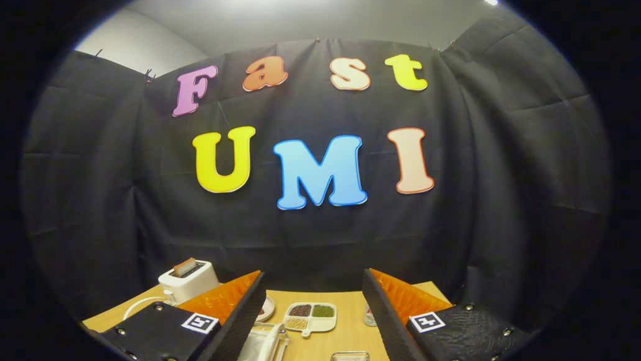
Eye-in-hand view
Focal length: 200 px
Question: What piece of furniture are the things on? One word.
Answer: Table

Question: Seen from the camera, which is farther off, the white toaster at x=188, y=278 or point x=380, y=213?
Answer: Point x=380, y=213 is further away.

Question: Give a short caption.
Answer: Gripper facing colourful letters on black cloth

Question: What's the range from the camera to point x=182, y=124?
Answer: Its depth is about 778 mm.

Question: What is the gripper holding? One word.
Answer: Nothing

